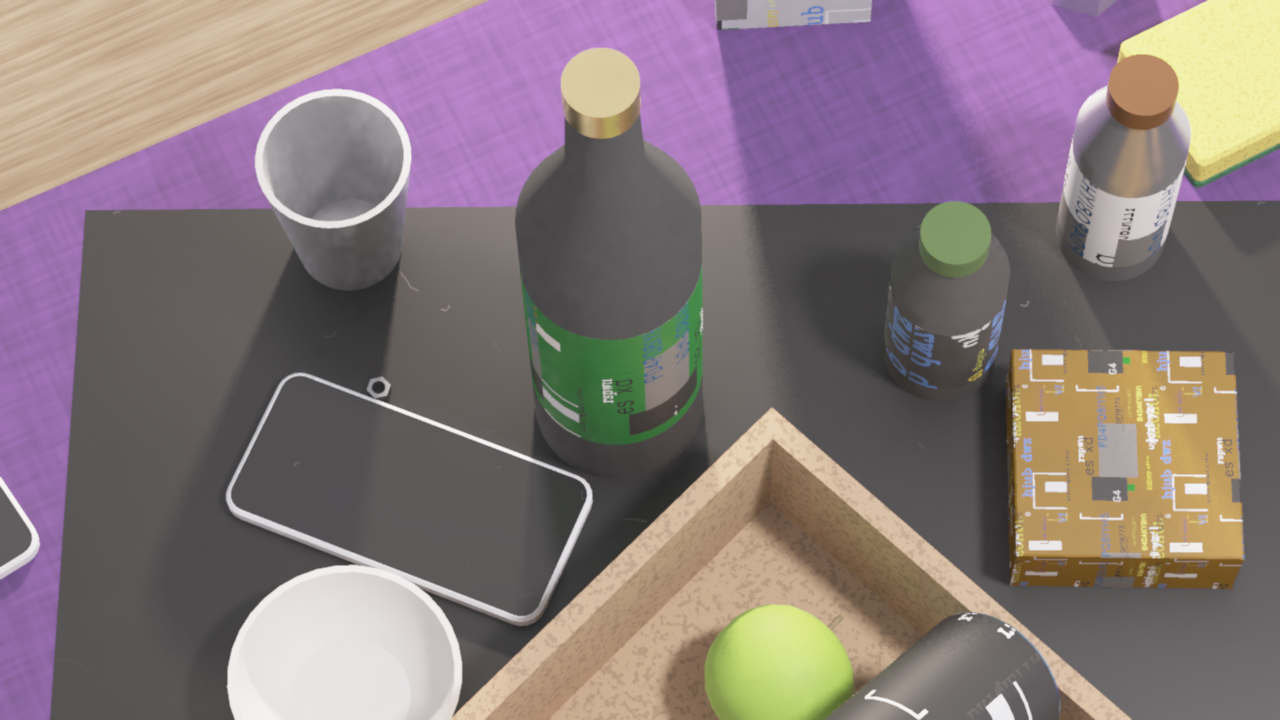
Compute the norm of the vector from the bottle at x=946, y=304 to the cup at x=338, y=180. Give it in feet. Digits only.
1.0
I want to know how far the cup at x=338, y=180 is from the camera. Give it in feet. Digits only.
5.5
How far do you reckon pixel x=1118, y=142 is from pixel x=361, y=476 (feet)? Digits only.
1.2
